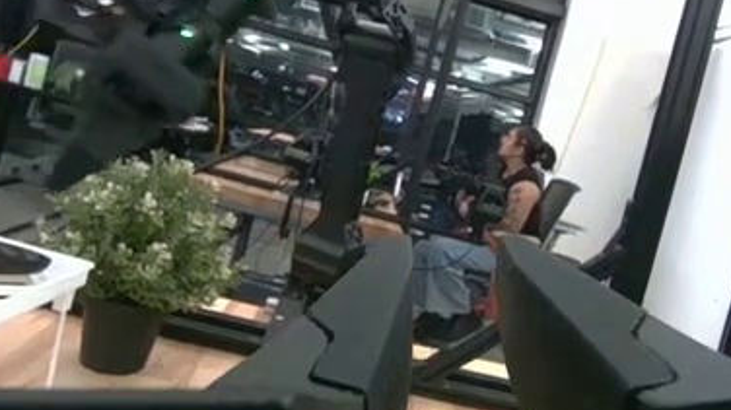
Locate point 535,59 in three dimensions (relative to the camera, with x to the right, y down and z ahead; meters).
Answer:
(1.167, -0.997, 4.192)

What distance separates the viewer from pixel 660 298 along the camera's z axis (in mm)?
3570

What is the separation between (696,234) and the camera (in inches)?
133.33

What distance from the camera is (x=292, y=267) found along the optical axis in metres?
0.793

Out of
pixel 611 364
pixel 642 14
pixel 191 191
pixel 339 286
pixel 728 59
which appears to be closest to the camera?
pixel 611 364

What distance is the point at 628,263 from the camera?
2.468 ft

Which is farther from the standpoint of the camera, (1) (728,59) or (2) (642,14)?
(2) (642,14)

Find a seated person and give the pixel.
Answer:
(504, 199)

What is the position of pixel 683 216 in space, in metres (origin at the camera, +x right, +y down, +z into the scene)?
(1.802, 0.067, 3.474)

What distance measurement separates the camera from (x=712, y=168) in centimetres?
335.1

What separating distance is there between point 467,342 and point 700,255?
3079mm

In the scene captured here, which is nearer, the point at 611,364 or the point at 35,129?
the point at 611,364

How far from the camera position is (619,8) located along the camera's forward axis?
3904 millimetres

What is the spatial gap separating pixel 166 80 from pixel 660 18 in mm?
4153

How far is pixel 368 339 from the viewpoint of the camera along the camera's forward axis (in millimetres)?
70

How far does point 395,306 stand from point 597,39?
4306mm

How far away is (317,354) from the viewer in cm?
6.6

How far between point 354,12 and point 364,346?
0.655 m
